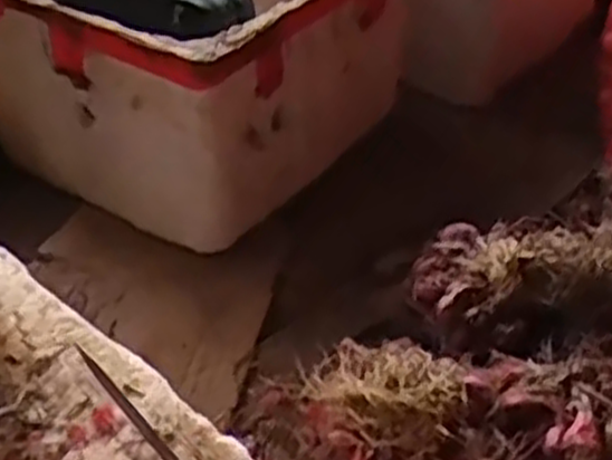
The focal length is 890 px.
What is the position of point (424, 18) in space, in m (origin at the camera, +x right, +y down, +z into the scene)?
(0.195, -0.347, 1.443)

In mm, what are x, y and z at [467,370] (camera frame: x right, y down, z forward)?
(162, 140, 892)

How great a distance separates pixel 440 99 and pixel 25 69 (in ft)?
2.293

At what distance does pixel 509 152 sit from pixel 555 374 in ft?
1.945

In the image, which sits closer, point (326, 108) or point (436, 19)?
point (326, 108)

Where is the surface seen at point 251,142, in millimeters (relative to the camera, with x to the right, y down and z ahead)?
(-67, -109, 1100)

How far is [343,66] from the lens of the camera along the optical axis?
1.260 meters

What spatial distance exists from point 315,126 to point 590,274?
17.15 inches

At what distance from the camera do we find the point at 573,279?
992mm

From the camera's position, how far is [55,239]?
1166mm

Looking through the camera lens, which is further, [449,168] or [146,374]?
[449,168]

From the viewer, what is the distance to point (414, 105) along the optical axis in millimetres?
1523

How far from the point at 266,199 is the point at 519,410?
423 millimetres

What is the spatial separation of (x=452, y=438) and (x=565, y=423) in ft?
0.550

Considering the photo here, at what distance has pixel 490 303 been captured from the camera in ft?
3.324

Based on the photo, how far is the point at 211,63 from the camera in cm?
96.9

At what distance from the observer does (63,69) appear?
1081 mm

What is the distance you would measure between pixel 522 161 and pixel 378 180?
0.252 metres

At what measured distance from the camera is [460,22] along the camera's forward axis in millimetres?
1467

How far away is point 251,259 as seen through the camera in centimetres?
114.0

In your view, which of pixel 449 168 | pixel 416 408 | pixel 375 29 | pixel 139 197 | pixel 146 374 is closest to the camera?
pixel 146 374

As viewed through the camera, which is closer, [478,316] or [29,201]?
[478,316]

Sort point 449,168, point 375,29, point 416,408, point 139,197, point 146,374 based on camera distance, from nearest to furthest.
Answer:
point 146,374
point 416,408
point 139,197
point 375,29
point 449,168
